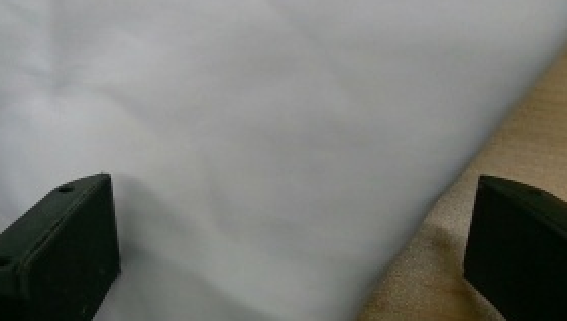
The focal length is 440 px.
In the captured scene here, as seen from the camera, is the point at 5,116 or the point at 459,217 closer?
the point at 459,217

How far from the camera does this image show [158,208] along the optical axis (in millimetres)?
120

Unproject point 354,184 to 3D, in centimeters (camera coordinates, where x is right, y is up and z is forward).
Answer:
(1.9, -0.6, 11.9)

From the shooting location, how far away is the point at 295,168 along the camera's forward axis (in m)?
0.122

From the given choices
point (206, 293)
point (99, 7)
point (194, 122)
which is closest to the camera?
point (206, 293)

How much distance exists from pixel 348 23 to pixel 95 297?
10.7 cm

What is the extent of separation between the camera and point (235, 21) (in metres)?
0.144

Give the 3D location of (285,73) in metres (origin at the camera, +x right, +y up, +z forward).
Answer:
(0.000, 0.026, 0.134)

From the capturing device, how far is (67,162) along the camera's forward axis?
125 mm

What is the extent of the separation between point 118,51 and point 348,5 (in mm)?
77

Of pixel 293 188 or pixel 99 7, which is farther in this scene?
pixel 99 7

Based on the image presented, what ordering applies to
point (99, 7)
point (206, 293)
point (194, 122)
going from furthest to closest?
point (99, 7) > point (194, 122) > point (206, 293)

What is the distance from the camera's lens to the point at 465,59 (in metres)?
0.132

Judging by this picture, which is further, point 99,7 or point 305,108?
point 99,7

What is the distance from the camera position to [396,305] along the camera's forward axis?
0.348 ft

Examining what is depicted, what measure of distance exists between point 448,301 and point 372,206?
29 millimetres

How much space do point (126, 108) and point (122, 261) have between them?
0.157 feet

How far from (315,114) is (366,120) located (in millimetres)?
14

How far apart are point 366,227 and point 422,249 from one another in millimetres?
15

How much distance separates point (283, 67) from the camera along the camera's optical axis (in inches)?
5.32

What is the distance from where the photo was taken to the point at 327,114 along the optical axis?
5.03 inches

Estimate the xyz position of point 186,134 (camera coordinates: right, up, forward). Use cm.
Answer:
(-2.9, 0.8, 12.9)

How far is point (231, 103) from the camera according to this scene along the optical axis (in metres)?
0.132
